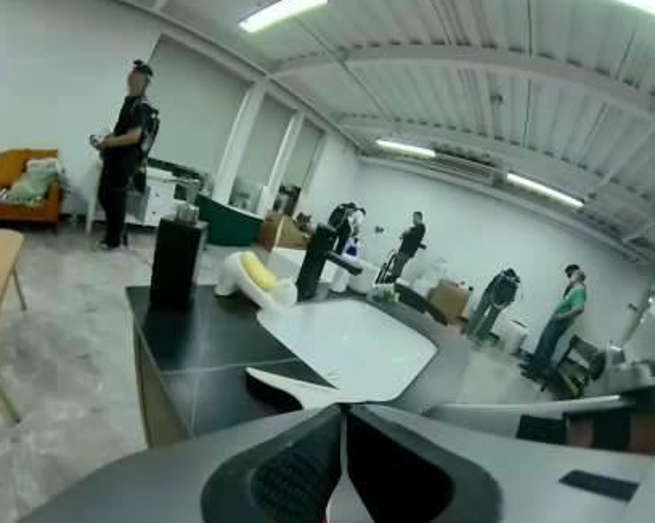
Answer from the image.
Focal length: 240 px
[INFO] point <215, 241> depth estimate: 3.27 metres.
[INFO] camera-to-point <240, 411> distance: 0.21 metres.
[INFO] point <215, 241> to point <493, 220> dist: 4.54 metres.
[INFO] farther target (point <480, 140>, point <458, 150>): Point <458, 150>.
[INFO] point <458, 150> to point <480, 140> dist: 0.74 metres.
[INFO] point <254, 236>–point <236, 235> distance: 0.34 metres.
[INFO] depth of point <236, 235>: 3.49 metres.
